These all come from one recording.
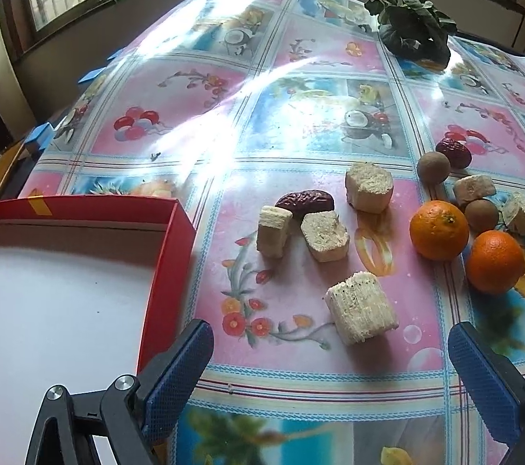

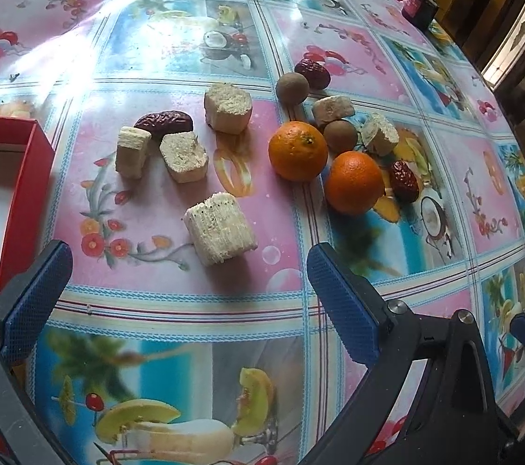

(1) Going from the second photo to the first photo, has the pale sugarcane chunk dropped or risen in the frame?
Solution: dropped
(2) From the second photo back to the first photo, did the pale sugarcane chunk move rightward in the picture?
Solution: yes
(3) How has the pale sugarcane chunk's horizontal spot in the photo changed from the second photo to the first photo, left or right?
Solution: right
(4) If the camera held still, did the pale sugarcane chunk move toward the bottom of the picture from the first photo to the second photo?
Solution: no
